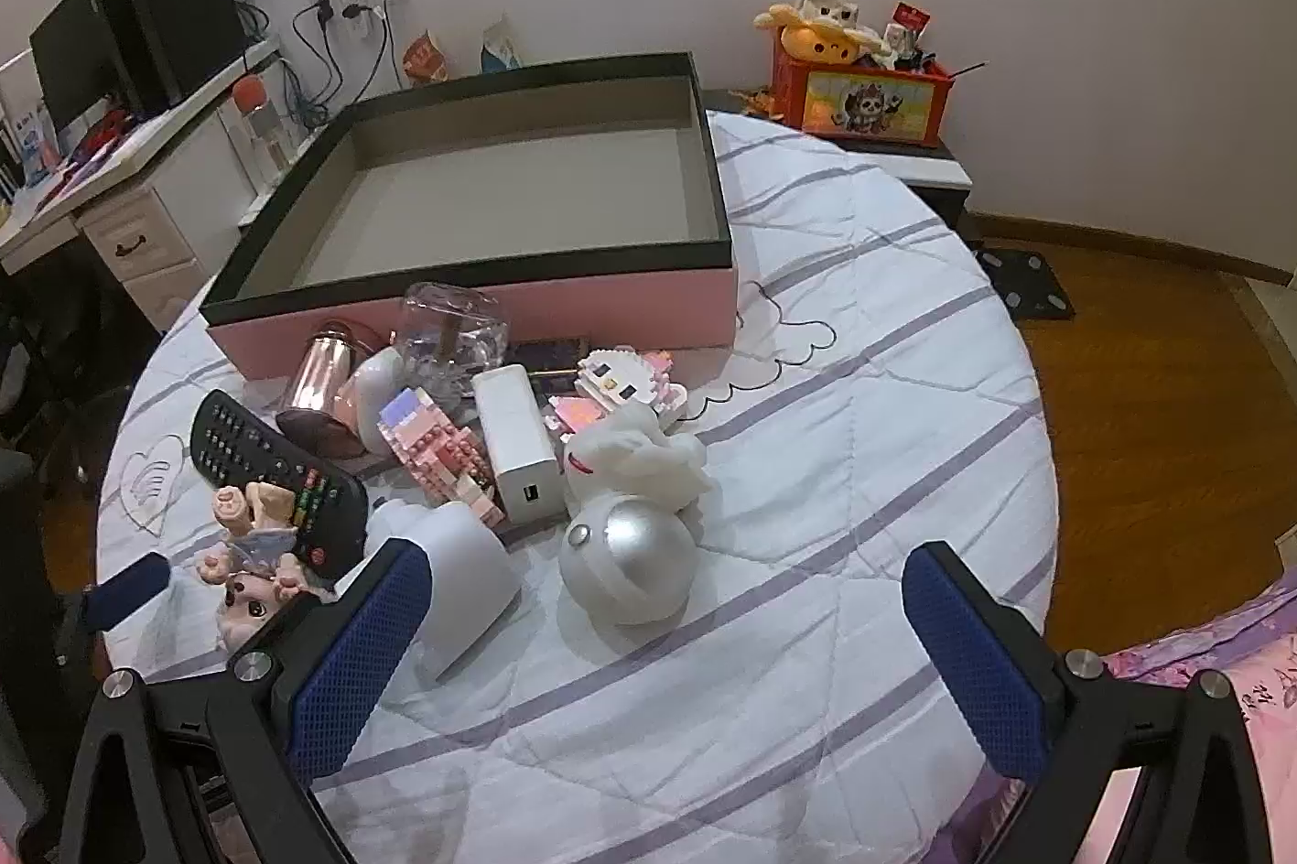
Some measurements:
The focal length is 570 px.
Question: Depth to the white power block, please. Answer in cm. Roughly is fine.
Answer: 20 cm

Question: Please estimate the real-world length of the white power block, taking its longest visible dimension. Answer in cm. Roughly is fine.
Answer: 6 cm

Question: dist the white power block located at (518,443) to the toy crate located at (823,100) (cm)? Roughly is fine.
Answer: 97 cm

